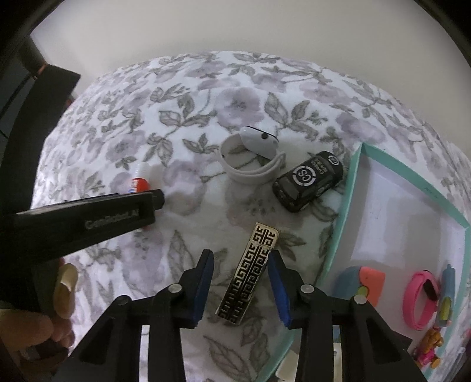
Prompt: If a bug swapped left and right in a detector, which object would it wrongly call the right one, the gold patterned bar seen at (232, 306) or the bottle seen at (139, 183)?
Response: the bottle

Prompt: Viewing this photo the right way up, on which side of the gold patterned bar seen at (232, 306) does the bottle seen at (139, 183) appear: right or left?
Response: left

